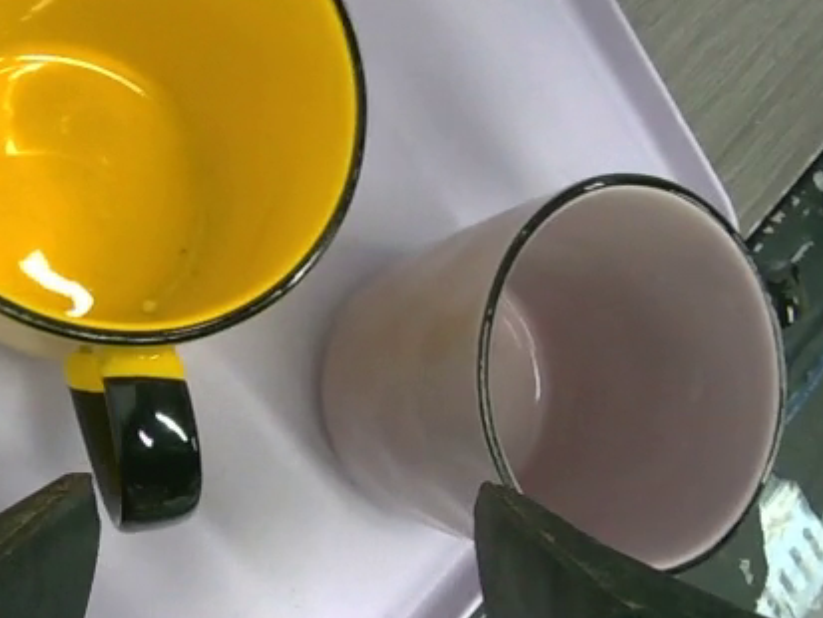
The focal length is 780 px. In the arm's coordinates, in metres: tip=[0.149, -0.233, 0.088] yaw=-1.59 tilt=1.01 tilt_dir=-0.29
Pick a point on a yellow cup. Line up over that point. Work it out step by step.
Yellow cup: pixel (98, 122)
Spot straight below the gripper: (181, 482)
Gap right in the image ~ -0.029 m
Gap up in the image ~ 0.090 m
Image right, in the arm's axes = (cos(yaw), sin(yaw)) = (cos(-1.59), sin(-1.59)) = (-0.019, -1.000)
Image up, in the arm's axes = (-sin(yaw), cos(yaw)) = (1.000, -0.019)
Move = gap right * image right + gap up * image up = -0.029 * (-0.019, -1.000) + 0.090 * (1.000, -0.019) = (0.091, 0.027) m
New position = tip + move = (0.149, -0.233) + (0.091, 0.027) = (0.240, -0.206) m
Length of the move = sqrt(0.091**2 + 0.027**2) = 0.095 m
Lined up before the move (within 0.02 m)? 0.095 >= 0.02, so no
